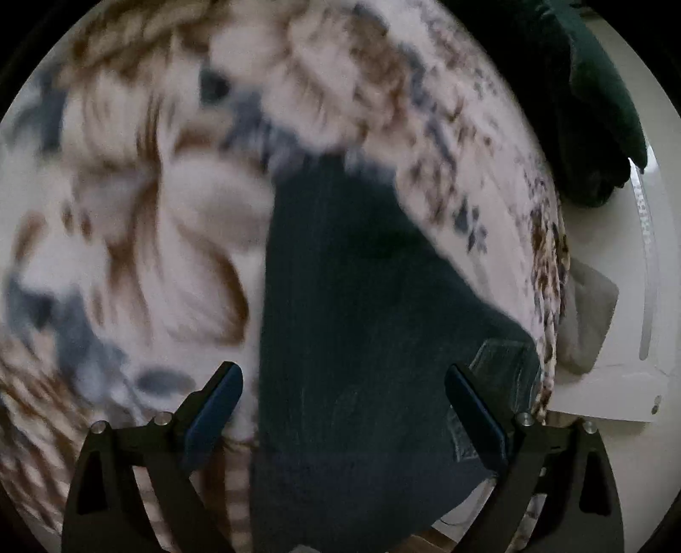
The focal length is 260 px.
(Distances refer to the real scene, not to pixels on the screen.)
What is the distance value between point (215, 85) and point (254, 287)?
4.26 inches

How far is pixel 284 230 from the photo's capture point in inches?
4.77

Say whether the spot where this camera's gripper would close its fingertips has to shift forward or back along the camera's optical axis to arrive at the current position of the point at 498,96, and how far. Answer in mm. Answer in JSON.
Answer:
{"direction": "forward", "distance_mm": 123}

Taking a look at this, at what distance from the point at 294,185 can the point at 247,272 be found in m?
0.048

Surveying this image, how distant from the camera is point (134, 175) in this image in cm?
7.8

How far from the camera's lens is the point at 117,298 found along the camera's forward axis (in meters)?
0.080

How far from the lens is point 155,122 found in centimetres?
7.9

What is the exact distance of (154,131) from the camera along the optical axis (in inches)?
3.16

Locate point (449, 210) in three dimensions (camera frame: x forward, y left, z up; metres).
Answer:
(0.184, -0.083, 0.060)

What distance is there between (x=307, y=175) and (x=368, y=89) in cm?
8.4

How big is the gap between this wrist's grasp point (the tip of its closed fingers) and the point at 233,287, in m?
0.063

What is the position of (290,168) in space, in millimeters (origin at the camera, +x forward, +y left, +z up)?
(119, 26, 60)

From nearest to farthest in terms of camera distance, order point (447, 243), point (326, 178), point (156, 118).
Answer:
point (156, 118) → point (326, 178) → point (447, 243)

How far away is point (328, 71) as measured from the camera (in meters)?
0.118

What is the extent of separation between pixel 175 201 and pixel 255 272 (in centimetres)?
5.0

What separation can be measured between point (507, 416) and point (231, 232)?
0.425ft

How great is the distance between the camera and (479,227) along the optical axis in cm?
20.9

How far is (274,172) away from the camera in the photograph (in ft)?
0.378

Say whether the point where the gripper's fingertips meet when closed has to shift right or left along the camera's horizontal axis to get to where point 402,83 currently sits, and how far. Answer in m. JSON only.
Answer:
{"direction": "right", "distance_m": 0.047}

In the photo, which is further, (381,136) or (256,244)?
(381,136)

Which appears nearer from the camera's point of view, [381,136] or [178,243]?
[178,243]

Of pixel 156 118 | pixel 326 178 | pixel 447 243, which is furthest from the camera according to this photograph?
pixel 447 243

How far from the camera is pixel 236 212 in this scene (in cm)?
10.7

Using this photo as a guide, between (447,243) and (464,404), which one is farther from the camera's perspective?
(447,243)

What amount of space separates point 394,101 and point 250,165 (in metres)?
0.119

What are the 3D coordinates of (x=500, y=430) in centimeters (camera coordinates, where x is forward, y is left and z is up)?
(6.1, -4.9, -4.4)

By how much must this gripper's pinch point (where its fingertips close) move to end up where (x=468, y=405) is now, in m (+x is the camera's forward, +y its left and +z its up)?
(-0.047, -0.048, -0.010)
